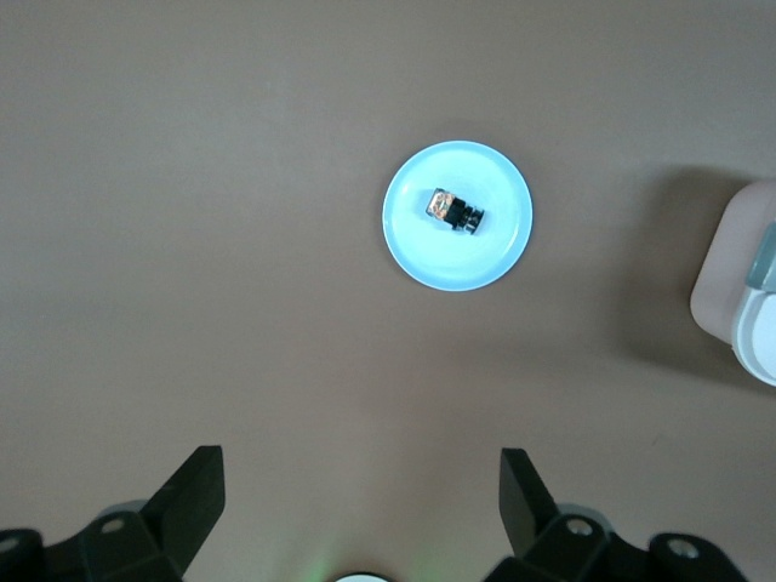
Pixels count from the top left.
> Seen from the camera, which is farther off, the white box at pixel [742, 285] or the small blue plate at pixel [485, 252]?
the small blue plate
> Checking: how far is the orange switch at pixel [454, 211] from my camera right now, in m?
0.570 m
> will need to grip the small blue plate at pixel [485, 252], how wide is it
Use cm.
18.8 cm
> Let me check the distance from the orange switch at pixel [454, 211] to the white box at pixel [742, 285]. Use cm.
31.2 cm
